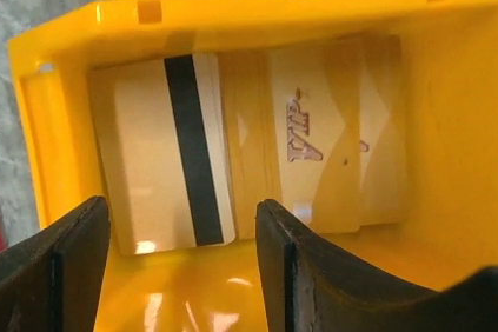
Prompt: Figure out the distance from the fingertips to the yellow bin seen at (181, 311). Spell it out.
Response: five centimetres

